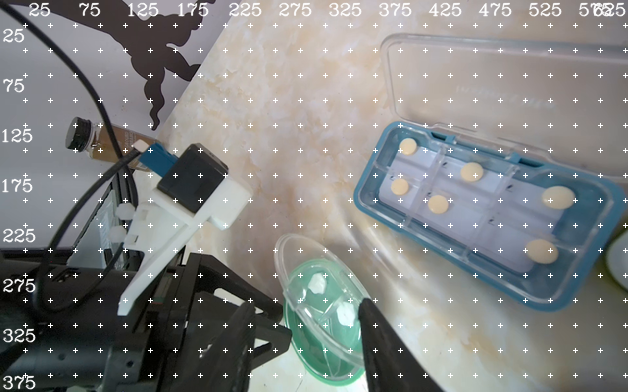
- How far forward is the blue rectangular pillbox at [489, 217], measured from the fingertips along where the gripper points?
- 47 millimeters.
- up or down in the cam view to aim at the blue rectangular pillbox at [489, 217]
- Up.
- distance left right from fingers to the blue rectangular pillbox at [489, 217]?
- Right by 106 millimeters.
